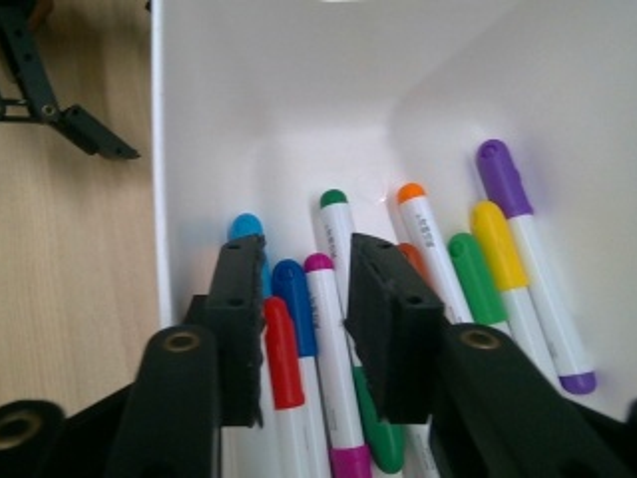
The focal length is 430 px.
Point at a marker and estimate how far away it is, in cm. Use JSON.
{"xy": [498, 172], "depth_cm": 22.3}
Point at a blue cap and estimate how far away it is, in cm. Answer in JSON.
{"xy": [289, 283], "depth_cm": 20.6}
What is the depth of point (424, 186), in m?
0.234
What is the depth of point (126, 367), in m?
0.212
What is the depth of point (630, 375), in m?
0.187
